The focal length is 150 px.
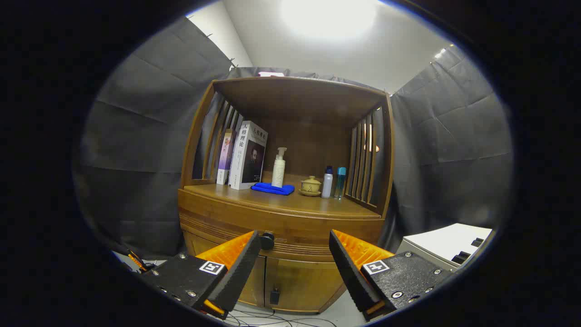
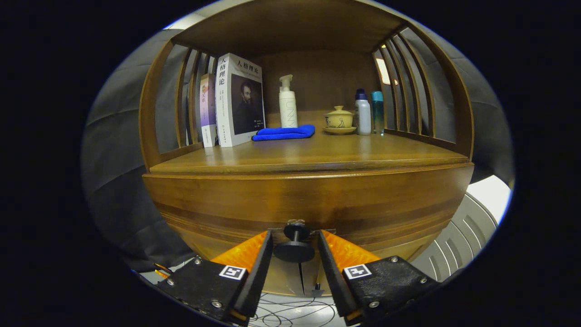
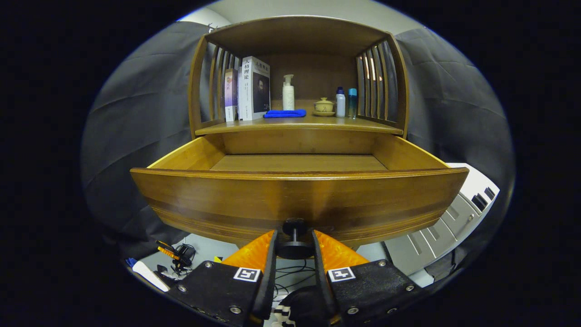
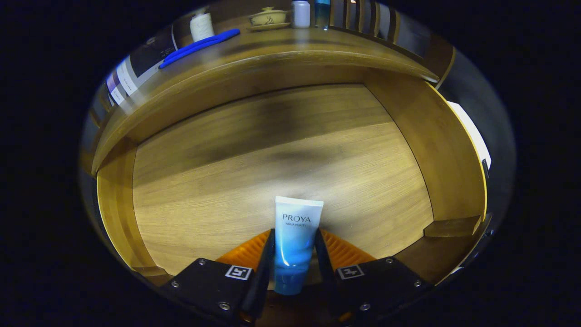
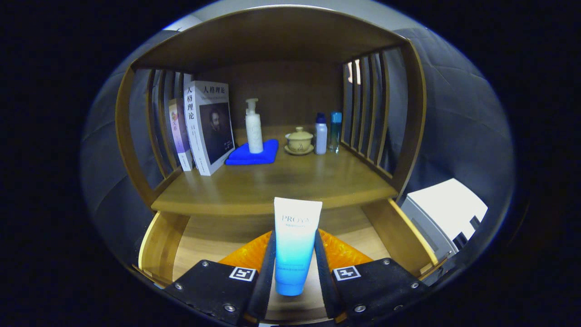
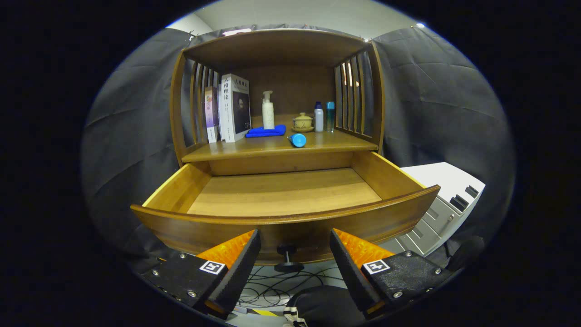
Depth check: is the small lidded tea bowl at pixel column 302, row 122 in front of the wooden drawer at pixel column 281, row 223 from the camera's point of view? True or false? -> false
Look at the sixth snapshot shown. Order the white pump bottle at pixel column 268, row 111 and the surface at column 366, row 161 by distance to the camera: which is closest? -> Pretty sure it's the surface at column 366, row 161.
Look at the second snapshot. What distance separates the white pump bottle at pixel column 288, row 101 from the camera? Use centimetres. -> Maybe 34.8 cm.
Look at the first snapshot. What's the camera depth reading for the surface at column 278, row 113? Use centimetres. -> Its depth is about 61.3 cm.
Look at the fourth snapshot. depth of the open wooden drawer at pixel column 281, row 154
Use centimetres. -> Depth: 17.8 cm.
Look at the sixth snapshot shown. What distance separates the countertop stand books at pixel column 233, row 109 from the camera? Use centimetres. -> The countertop stand books at pixel column 233, row 109 sits about 42.2 cm away.
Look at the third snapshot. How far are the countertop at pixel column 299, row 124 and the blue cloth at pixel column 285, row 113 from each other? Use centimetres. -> 20.4 cm
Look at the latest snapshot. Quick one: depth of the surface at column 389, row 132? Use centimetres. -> Close to 104.2 cm.
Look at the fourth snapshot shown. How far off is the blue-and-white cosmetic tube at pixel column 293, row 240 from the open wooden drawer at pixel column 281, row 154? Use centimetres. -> Around 11.2 cm.
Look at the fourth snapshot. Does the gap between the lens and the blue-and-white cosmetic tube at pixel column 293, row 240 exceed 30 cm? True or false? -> false
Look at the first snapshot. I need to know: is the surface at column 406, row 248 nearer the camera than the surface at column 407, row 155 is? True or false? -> true
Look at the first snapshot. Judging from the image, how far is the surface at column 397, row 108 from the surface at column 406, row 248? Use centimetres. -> That's roughly 140.9 cm.
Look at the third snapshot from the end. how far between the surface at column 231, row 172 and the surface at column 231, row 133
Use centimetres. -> Around 6.6 cm.
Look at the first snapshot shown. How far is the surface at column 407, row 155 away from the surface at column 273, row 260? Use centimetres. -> Roughly 128.7 cm.
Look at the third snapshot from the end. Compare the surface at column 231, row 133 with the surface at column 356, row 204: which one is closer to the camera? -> The surface at column 356, row 204 is nearer the lens.
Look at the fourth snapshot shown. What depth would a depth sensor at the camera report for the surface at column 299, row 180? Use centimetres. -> Close to 16.7 cm.
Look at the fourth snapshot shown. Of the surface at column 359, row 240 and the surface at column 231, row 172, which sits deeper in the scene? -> The surface at column 231, row 172, I'd say.
